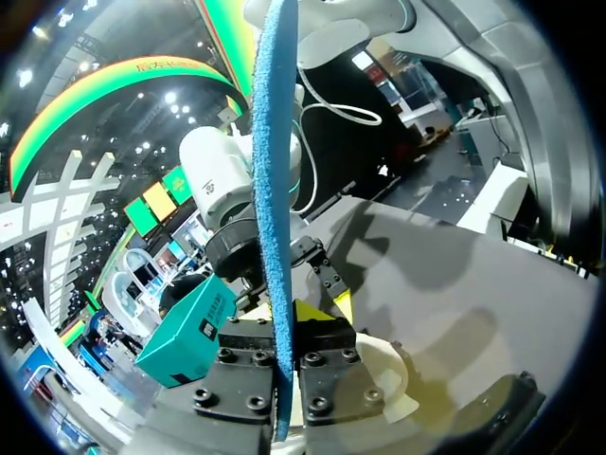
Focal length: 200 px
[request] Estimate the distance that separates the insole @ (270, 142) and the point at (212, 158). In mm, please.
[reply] Around 244 mm, point to point.
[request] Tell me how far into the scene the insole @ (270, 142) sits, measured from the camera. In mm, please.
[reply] Roughly 54 mm.
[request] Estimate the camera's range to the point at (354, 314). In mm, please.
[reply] Looks like 309 mm.
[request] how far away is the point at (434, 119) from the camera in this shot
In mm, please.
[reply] 3005 mm, roughly.
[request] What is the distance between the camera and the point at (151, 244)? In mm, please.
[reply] Close to 5511 mm.
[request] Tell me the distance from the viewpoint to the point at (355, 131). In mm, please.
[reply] Looks like 2168 mm.
